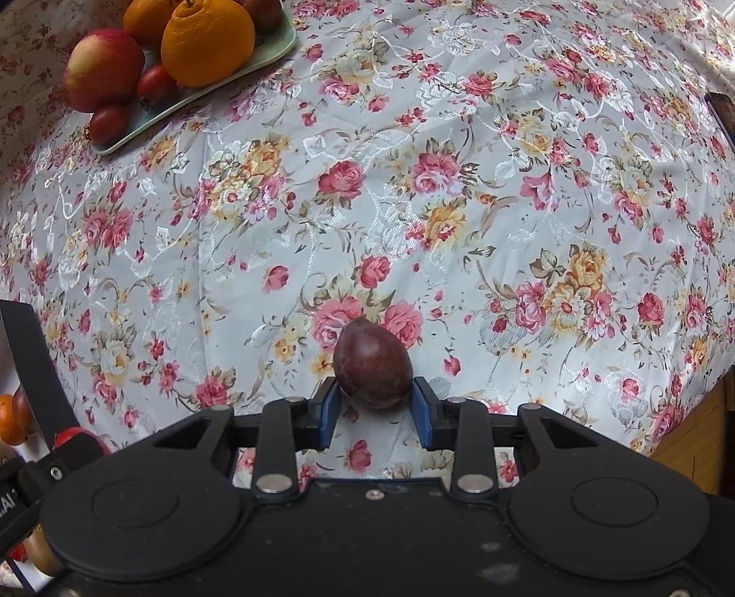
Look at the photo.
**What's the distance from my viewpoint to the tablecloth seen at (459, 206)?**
approx. 176 mm

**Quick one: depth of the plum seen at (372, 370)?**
approx. 139 mm

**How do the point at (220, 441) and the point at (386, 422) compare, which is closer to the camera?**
the point at (220, 441)

